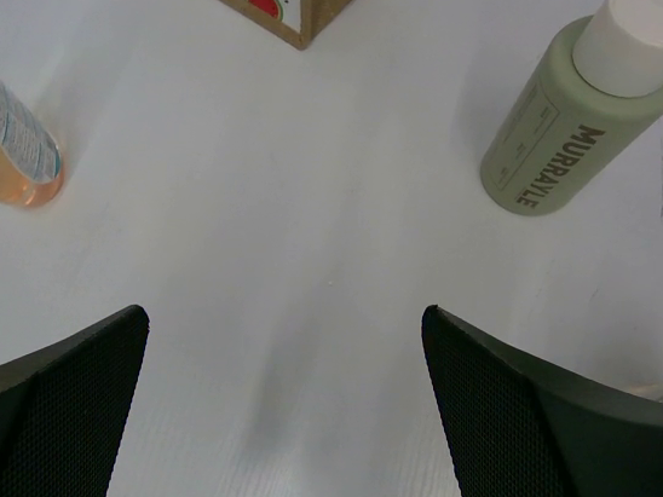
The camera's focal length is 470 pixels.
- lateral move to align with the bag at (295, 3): right by 0.7 centimeters
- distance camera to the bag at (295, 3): 38.5 centimeters
